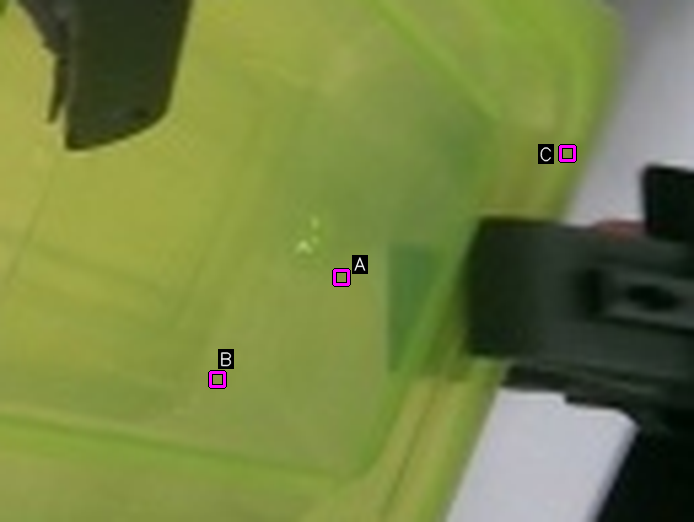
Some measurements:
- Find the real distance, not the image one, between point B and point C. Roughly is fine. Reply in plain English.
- The distance is about 8 centimetres.
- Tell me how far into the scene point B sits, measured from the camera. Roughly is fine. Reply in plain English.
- About 19 centimetres.
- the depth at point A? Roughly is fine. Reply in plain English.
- Looks like 20 centimetres.
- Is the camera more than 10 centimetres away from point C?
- Yes.
